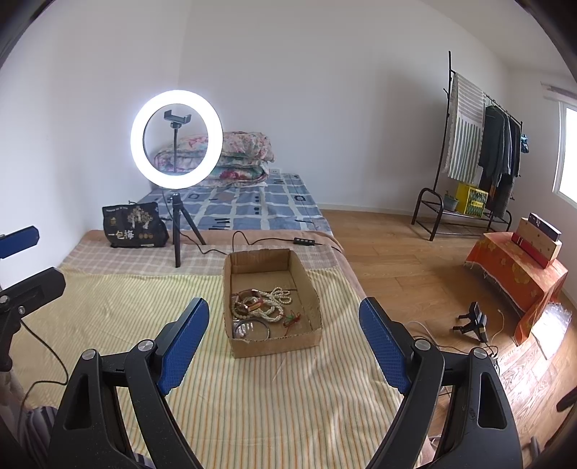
Prompt: How far is the point at <364, 186> from me, looking through this camera?
Response: 72.4 in

Prompt: How far is the dark snack bag at <135, 226> from me, looking through this camera?
Response: 23.4 in

Prompt: How far is the point at <356, 73> from me, looking through this camera?
Response: 53.2 in

Prompt: How far is the point at <329, 415> from me, looking through this camera?
Response: 10.0 in

